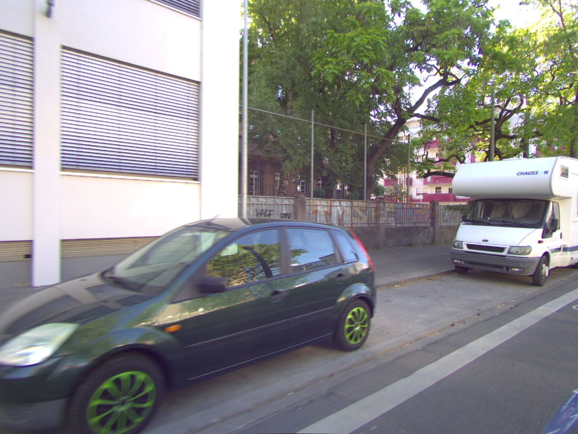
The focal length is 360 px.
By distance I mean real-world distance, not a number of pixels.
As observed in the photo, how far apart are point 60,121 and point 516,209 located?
10.8 meters

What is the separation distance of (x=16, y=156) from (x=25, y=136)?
0.36 meters

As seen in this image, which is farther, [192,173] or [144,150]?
[192,173]

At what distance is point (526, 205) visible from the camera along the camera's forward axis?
9.27 metres

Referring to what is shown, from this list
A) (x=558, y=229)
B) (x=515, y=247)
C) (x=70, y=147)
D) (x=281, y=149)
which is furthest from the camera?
(x=281, y=149)

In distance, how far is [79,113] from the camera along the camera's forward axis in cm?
704

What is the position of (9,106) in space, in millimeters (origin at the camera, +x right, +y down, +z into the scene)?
(-4887, -1867, 6378)

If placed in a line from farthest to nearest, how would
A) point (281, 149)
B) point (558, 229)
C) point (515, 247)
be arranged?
1. point (281, 149)
2. point (558, 229)
3. point (515, 247)

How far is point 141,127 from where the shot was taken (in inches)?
306

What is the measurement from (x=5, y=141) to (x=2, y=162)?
0.36 m

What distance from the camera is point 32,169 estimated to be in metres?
6.47

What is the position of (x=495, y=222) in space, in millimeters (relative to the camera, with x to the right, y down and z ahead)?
(4871, 118, 8361)

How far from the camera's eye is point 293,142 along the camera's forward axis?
11.4 meters

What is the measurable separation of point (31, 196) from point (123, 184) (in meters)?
1.56

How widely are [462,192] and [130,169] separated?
8.03 meters

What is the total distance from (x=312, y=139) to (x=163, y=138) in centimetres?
486

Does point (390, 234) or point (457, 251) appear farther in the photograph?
point (390, 234)

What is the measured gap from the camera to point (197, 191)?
8.50 metres

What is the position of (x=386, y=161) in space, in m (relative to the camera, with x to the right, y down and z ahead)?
(6.95, -3.77, 25.37)

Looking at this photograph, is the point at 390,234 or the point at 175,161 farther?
the point at 390,234

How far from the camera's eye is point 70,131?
6933 millimetres

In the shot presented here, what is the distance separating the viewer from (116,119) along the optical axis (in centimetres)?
745

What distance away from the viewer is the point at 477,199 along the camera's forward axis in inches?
371
